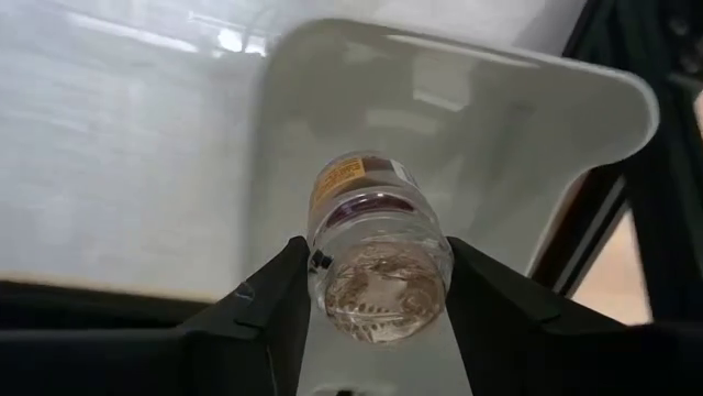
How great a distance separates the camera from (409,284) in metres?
0.089

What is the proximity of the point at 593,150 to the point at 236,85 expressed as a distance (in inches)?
6.42

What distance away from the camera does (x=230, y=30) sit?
0.169 metres

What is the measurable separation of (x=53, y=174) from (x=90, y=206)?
0.024m

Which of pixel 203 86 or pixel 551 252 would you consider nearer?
pixel 203 86

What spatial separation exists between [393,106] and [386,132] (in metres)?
0.015

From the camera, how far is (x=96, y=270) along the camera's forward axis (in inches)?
8.78

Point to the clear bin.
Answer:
(516, 132)

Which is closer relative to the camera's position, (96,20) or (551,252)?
(96,20)

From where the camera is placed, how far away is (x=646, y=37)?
158mm

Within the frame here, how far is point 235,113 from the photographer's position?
18.7 centimetres

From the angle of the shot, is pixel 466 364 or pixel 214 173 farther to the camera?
pixel 214 173

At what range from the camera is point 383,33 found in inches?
6.83

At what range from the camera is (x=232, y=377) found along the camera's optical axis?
1.71 inches

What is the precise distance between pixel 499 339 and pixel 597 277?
23.6cm

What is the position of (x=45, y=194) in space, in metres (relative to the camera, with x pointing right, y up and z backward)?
(-0.170, 0.002, -0.198)

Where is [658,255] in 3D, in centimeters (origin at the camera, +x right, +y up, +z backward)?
(11.3, -2.1, -12.9)

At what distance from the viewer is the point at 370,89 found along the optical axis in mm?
186
